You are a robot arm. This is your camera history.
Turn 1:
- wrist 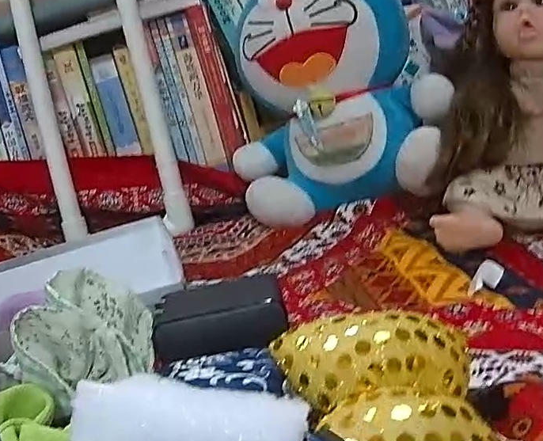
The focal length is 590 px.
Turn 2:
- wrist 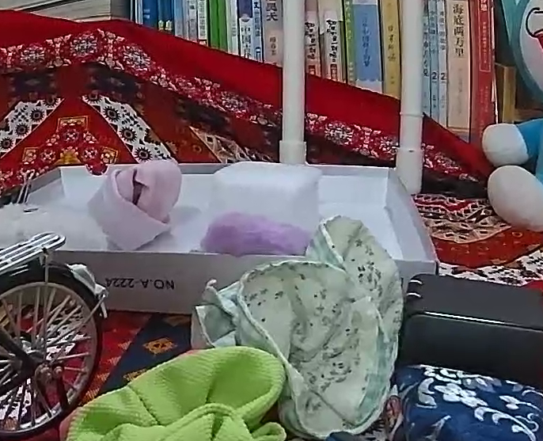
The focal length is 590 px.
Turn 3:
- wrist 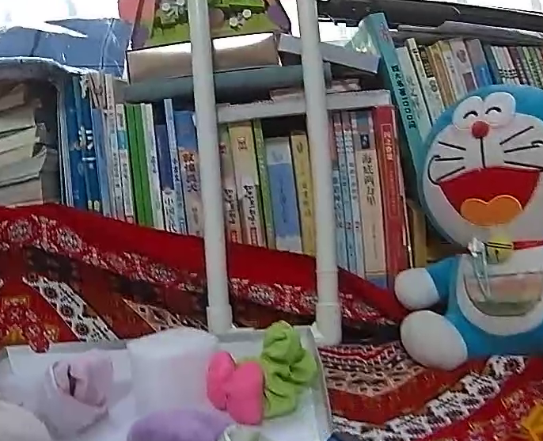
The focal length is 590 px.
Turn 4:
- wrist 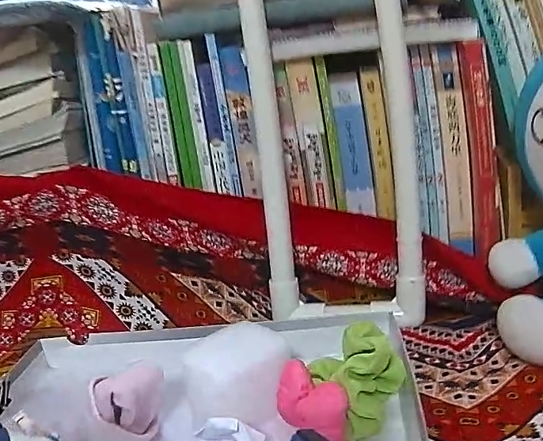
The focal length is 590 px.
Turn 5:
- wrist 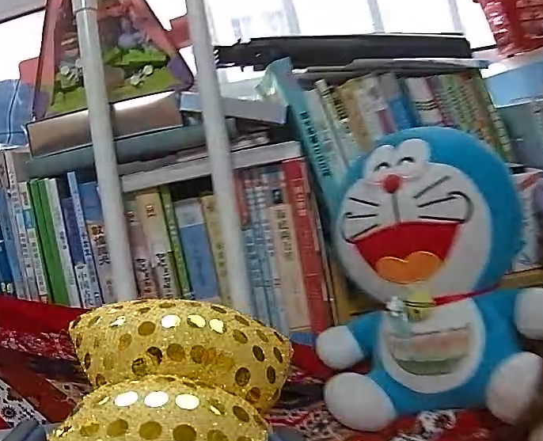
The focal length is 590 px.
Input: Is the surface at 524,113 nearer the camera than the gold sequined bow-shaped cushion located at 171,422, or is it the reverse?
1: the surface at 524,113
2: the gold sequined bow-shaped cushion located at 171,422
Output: 2
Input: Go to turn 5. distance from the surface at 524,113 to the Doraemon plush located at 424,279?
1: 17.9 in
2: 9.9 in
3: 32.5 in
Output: 2
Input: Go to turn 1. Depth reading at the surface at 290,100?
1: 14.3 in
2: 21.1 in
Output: 2
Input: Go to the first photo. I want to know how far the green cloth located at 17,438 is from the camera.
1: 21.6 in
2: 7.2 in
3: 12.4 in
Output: 2
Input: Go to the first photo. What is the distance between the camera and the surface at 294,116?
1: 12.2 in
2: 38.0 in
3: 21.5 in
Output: 3
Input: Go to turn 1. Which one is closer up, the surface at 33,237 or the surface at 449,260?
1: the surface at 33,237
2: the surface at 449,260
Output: 2
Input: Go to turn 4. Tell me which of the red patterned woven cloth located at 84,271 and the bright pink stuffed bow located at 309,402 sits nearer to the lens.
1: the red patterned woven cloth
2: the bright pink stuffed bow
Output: 2
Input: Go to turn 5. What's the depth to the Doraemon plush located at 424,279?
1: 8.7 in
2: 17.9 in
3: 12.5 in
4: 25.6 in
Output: 2
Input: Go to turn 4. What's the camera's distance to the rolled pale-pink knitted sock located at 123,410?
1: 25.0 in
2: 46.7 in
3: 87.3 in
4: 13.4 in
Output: 4
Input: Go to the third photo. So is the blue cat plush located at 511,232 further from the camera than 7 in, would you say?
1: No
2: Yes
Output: 2
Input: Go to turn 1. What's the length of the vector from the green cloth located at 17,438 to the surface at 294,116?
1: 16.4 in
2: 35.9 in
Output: 1
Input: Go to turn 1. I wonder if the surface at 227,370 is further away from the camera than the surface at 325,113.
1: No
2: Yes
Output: 1
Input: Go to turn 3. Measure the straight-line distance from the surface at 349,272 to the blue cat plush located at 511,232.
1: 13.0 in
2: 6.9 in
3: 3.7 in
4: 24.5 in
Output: 2
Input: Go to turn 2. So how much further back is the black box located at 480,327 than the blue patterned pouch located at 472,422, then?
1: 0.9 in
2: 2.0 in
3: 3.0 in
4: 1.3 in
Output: 2
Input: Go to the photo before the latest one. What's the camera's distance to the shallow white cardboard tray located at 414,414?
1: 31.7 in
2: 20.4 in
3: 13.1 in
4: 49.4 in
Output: 3
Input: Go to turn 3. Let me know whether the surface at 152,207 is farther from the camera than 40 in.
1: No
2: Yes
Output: 1
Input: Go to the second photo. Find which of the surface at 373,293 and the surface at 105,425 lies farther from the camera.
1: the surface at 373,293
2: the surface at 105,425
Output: 1
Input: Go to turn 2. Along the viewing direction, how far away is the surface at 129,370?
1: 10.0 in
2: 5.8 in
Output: 1
